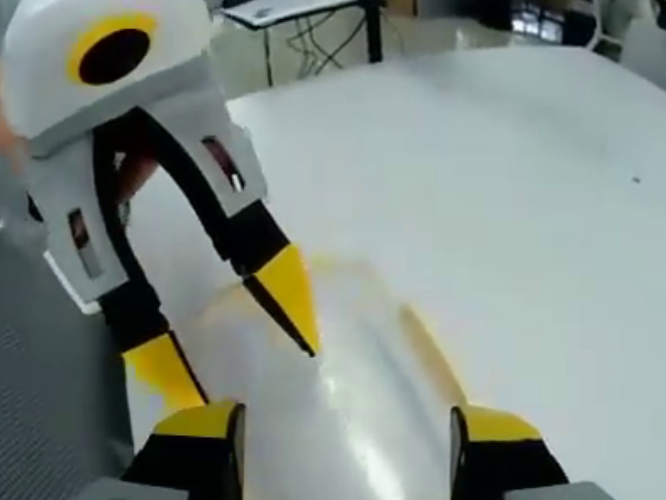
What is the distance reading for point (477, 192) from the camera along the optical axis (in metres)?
0.35

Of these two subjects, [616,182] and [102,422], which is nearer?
[102,422]

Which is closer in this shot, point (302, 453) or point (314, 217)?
point (302, 453)

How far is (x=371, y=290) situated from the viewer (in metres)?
0.28

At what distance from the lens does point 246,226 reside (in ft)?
0.46

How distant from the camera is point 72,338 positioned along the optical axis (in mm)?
251

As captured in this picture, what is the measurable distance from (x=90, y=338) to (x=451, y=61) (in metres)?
0.76

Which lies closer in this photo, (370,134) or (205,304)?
(205,304)

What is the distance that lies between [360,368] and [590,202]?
308 mm

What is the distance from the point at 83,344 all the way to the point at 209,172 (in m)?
0.24

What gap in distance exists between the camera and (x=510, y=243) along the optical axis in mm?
296

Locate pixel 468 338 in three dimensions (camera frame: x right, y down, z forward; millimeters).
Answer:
(97, 63, 240)

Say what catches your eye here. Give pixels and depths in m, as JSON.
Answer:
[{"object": "container", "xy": [343, 483], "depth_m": 0.183}]

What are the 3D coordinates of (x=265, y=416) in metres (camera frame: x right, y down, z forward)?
(-0.045, 0.110, 0.219)

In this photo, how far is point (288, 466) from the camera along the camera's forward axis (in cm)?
19.3

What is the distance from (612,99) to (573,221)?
1.538 ft

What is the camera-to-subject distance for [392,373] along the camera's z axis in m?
0.23

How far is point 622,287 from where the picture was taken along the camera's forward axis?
243 millimetres
